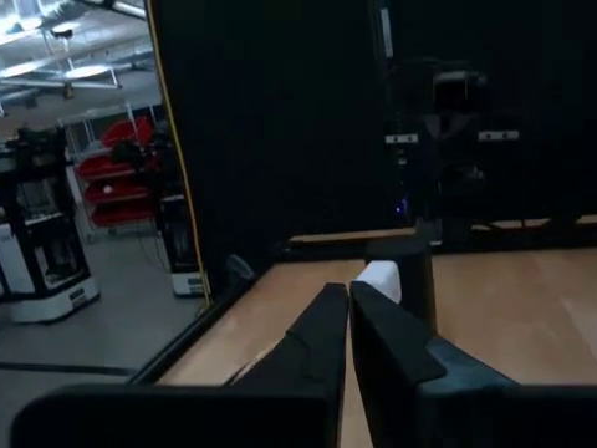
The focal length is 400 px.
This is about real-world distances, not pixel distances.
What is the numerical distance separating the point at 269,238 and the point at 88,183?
3.872m

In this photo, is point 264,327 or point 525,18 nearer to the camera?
point 264,327

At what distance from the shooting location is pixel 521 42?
1.014 m

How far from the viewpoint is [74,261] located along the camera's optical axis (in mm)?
3341

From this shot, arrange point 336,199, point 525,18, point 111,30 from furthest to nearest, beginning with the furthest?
point 111,30 → point 336,199 → point 525,18

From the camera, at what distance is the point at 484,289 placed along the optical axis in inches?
23.26

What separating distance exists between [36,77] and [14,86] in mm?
262

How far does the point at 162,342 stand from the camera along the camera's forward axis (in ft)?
8.010

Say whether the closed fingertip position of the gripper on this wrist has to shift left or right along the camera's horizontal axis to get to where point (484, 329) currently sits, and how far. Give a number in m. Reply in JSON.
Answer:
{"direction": "right", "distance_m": 0.217}

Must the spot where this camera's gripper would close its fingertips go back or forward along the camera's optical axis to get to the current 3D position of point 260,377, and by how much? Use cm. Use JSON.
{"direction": "back", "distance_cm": 5.0}

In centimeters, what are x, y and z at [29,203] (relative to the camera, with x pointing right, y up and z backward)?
(-197.9, 15.0, -297.7)

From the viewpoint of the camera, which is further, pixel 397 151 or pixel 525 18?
pixel 525 18

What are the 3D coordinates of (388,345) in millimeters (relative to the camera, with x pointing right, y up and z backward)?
(16, -21, -69)

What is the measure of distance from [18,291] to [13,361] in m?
0.731

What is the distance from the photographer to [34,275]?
118.06 inches

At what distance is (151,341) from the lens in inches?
97.01

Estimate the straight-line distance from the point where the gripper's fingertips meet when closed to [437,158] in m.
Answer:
0.468

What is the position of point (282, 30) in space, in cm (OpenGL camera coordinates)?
(-4.9, 62.3, -129.9)

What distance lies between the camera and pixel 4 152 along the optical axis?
8.883 feet

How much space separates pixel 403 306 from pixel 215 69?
50.33 inches

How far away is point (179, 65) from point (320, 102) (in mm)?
557

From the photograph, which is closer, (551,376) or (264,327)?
(551,376)

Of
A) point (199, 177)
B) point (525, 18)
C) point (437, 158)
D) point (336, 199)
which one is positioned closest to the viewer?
point (437, 158)

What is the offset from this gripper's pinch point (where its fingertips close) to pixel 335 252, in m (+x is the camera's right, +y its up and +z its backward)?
(0.063, -0.038, -0.719)

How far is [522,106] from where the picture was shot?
40.58 inches

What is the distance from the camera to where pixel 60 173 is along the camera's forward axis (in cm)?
305.2

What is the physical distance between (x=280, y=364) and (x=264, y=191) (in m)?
1.434
